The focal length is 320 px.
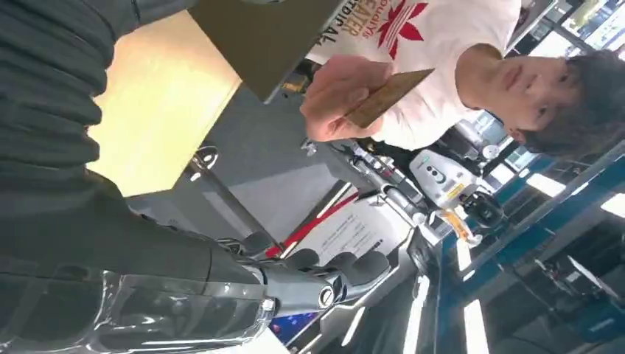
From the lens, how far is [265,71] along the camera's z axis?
0.264 meters

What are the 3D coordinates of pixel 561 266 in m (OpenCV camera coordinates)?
(1.429, 0.502, 1.818)

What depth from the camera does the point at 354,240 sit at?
7472 mm

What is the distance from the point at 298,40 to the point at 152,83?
0.318 metres

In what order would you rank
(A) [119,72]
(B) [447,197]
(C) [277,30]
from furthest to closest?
(B) [447,197] > (A) [119,72] > (C) [277,30]

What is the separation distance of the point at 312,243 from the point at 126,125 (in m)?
7.450

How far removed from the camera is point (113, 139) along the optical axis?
489 millimetres

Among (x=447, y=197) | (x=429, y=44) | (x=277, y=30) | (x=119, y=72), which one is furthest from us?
(x=447, y=197)

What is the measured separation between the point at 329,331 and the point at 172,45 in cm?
841.7

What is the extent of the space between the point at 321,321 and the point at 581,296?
6.949 metres

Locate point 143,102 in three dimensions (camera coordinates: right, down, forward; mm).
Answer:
(-258, -118, 481)

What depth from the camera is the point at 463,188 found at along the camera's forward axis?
73.27 inches

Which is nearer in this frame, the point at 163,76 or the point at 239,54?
the point at 239,54

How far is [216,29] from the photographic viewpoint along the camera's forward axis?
1.021ft

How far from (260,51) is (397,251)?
735.2cm

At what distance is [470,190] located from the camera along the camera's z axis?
1874 mm

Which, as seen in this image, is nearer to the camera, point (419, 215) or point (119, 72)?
point (119, 72)

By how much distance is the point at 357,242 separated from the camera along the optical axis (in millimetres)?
7456

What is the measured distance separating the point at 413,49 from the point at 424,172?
4.217ft

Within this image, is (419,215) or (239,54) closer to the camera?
(239,54)

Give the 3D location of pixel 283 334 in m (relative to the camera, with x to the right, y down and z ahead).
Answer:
(-0.768, 3.970, 8.130)

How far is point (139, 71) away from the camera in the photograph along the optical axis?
0.437 metres

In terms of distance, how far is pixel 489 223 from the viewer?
6.460ft
